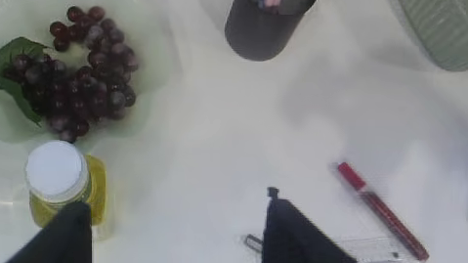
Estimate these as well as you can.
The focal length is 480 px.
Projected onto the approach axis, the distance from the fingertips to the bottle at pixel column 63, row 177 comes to 179 mm.
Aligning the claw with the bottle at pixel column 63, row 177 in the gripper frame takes 74 mm to the left and 84 mm down.
